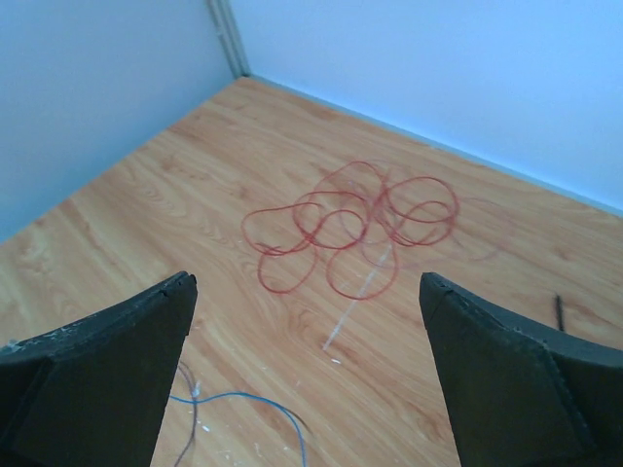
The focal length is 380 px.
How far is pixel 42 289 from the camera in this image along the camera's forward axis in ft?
1.83

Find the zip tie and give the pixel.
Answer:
[560,311]

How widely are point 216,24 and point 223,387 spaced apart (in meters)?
0.72

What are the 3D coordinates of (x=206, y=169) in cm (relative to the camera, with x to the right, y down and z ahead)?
(-17.8, -10.7, 66.1)

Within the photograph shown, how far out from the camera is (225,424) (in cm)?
39.1

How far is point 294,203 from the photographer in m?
0.57

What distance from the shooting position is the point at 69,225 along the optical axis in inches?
25.20

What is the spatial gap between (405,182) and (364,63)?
21.2 cm

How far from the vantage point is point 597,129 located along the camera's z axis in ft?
1.41

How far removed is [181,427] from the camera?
398 millimetres

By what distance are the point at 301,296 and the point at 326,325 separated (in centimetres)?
5.1

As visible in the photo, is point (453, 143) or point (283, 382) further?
point (453, 143)

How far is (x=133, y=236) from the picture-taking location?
59.1 cm

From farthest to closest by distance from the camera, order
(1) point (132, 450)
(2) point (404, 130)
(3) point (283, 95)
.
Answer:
1. (3) point (283, 95)
2. (2) point (404, 130)
3. (1) point (132, 450)

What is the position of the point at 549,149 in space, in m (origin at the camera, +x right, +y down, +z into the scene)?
(0.312, -0.106, 0.486)

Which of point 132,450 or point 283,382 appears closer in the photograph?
point 132,450

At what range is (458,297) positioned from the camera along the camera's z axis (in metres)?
0.11

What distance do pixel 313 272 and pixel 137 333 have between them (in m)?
0.40
